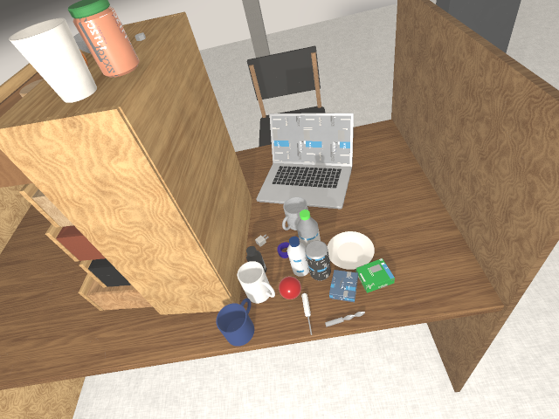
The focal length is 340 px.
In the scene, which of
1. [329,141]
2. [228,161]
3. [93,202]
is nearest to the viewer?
[93,202]

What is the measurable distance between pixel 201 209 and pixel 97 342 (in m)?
0.592

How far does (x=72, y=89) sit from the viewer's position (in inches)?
22.37

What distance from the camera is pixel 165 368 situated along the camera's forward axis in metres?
1.694

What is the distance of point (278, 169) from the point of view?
141.5 centimetres

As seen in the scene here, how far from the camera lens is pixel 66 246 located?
2.762 feet

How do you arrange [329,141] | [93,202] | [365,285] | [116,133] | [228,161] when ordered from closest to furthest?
[116,133] → [93,202] → [365,285] → [228,161] → [329,141]

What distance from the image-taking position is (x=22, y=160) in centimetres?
61.3

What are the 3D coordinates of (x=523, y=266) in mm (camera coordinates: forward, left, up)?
(759, -553, -129)

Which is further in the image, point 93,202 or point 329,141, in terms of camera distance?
point 329,141

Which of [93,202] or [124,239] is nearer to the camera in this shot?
[93,202]

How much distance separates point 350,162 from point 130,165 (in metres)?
0.919

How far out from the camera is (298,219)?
3.747 feet

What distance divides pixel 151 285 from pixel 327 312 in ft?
1.635

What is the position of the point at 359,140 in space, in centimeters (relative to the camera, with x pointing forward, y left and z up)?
(146.5, -34.9, 29.9)

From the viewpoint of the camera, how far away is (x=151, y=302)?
0.997 m

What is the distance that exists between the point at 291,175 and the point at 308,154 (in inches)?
4.50

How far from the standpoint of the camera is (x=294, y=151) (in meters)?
1.399

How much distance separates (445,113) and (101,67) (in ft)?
2.966

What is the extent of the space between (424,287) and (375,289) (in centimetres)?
13.7

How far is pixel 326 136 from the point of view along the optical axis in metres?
1.328

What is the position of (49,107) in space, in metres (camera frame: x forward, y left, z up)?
(0.589, 0.404, 0.179)
